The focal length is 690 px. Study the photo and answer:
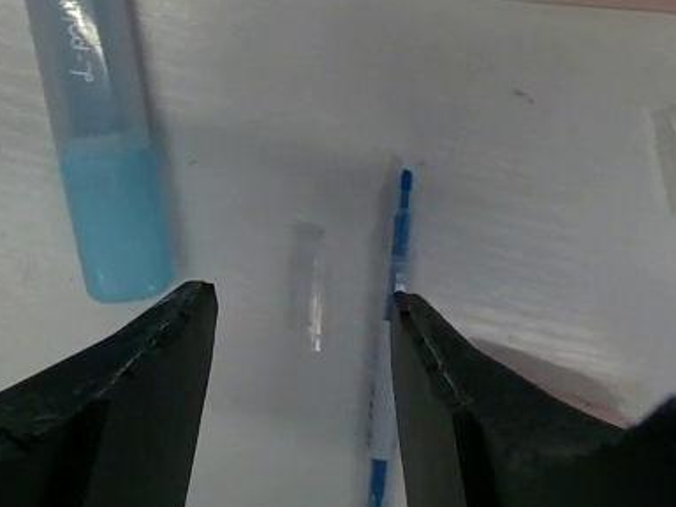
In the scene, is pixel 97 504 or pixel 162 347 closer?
pixel 97 504

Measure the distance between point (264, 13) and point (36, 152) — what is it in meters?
0.07

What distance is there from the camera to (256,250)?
0.20 m

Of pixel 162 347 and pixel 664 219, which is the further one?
pixel 664 219

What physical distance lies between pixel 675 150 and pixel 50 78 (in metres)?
0.17

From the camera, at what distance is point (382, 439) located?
0.22 meters

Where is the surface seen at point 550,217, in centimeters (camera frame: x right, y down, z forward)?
(6.3, -1.1, 20.7)

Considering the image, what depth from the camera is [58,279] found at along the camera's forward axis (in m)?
0.20

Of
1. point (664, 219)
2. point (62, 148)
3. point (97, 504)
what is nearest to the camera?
point (97, 504)

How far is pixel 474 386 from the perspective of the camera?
0.09 m

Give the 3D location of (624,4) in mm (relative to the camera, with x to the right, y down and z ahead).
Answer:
(77, -67, 183)

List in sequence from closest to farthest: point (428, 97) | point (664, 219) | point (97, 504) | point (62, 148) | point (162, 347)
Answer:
point (97, 504)
point (162, 347)
point (62, 148)
point (428, 97)
point (664, 219)

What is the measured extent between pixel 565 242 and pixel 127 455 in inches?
6.16

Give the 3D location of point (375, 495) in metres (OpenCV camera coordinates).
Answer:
(0.012, 0.080, 0.231)

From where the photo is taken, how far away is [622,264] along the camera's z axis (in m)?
0.21

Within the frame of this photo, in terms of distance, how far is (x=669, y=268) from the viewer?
218 millimetres

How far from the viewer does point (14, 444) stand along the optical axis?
0.210 ft

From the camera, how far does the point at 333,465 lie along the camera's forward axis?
0.752 ft

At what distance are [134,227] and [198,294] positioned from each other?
1.95 inches

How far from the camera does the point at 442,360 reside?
10.2 cm

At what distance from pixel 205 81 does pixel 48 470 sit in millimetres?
136

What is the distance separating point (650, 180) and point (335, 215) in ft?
0.31
